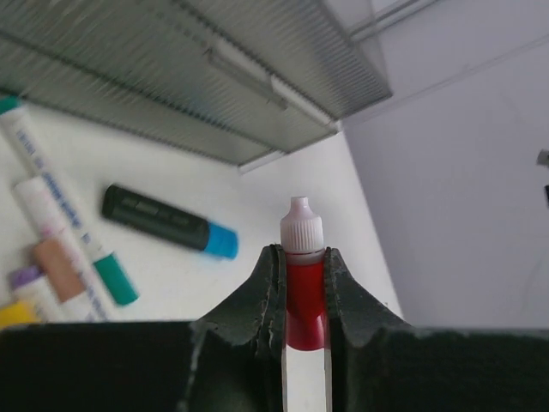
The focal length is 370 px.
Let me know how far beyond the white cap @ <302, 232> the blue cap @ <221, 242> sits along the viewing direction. 15.7 cm
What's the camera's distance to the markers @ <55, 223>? 19.3 cm
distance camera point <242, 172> 36.1 cm
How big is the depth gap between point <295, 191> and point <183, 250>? 17.9 cm
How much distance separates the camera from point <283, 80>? 24.6 cm
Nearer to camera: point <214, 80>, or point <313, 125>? Point <214, 80>
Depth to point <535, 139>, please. 59.9 cm
